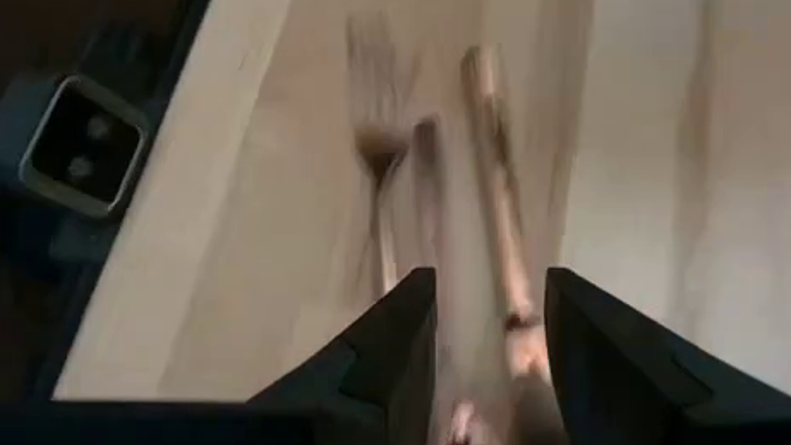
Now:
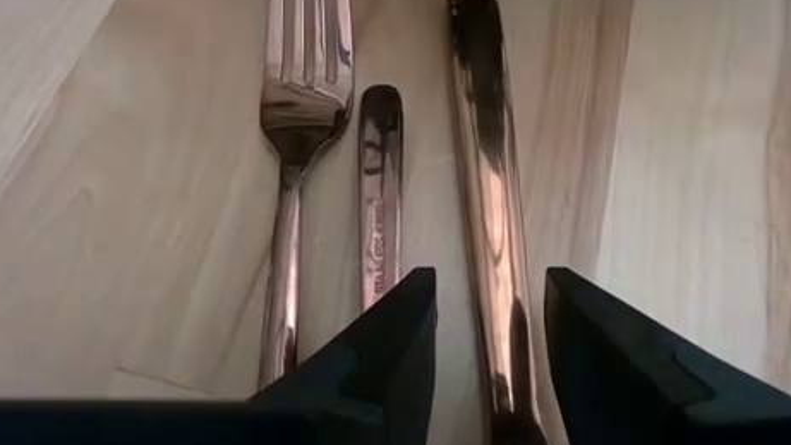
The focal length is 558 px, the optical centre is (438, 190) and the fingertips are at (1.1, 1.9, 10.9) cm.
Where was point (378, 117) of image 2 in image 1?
[424, 144]
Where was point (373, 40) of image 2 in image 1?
[417, 93]
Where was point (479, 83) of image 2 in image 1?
[489, 114]
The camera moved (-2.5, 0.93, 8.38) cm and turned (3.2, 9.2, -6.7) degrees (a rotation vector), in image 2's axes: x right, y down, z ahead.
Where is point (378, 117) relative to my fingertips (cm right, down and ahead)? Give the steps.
In image 1: (424, 144)
Lens distortion: small
With the camera's turn undone = (424, 144) rotated by (-3.2, -9.2, 6.7) degrees = (337, 168)
Disparity in y = 168 - 117 = 51 px
Pixels from centre = 168 - 190 = -22 px
Depth = (focal length · move down - pixels from centre · move ahead) / disparity = (558 · 0.93 - (-22) · 8.38) / 51 = (518.94 - (-184.36)) / 51 = 703.3 / 51 = 13.8 cm
Right of the camera = (x - centre x) · depth / focal length = (378 - 438) · 13.8 / 558 = -1.5 cm
Down from the camera = (y - centre y) · depth / focal length = (117 - 190) · 13.8 / 558 = -1.8 cm
From the fingertips = (right, down, depth) - fingertips = (-1.5, -1.8, 13.8) - (1.1, 1.9, 10.9) = (-2.6, -3.7, 2.9) cm
If I closed now, would that point be between the fingertips? no
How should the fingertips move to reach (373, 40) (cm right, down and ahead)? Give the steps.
In image 1: (417, 93)
Lens distortion: small
With the camera's turn undone = (417, 93) rotated by (-3.2, -9.2, 6.7) degrees = (337, 116)
Disparity in y = 116 - 40 = 76 px
Pixels from centre = 116 - 190 = -74 px
Depth = (focal length · move down - pixels from centre · move ahead) / disparity = (558 · 0.93 - (-74) · 8.38) / 76 = (518.94 - (-620.12)) / 76 = 1139.06 / 76 = 15.0 cm
Right of the camera = (x - centre x) · depth / focal length = (373 - 438) · 15.0 / 558 = -1.7 cm
Down from the camera = (y - centre y) · depth / focal length = (40 - 190) · 15.0 / 558 = -4.0 cm
From the fingertips = (right, down, depth) - fingertips = (-1.7, -4.0, 15.0) - (1.1, 1.9, 10.9) = (-2.8, -5.9, 4.1) cm
If I closed now, would that point be between the fingertips? no
